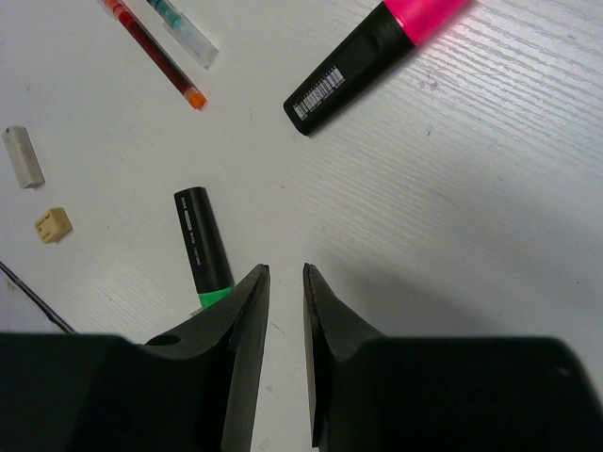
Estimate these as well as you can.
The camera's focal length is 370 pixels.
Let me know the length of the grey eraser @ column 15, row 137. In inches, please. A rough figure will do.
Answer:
2 inches, roughly.
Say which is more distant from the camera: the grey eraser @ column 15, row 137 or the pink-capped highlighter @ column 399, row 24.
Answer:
My answer is the grey eraser.
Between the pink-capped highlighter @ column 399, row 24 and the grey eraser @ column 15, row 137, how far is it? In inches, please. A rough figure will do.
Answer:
I get 14 inches.
